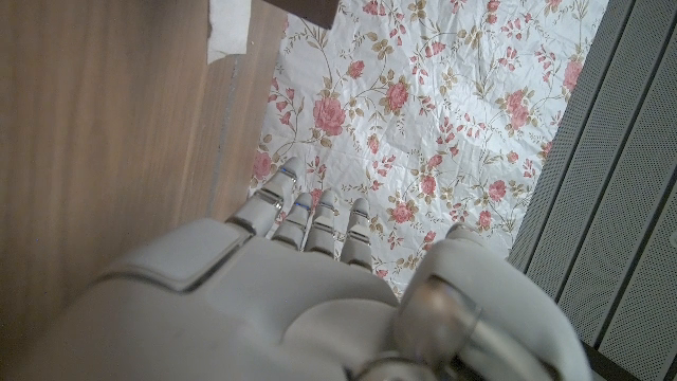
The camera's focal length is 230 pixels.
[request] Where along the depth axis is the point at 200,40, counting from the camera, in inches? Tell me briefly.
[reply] The depth of the point at 200,40 is 7.2 in.
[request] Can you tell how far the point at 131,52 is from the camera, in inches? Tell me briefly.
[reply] Measured from the camera, the point at 131,52 is 4.8 in away.
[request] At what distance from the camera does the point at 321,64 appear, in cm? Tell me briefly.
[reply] In camera coordinates, the point at 321,64 has a depth of 54.0 cm.
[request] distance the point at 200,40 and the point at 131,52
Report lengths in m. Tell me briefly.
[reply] The real-world distance between the point at 200,40 and the point at 131,52 is approximately 0.076 m.
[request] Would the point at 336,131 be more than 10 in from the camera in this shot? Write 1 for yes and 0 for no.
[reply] 1
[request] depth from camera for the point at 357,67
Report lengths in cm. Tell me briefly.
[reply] In this image, the depth of the point at 357,67 is roughly 55.9 cm.
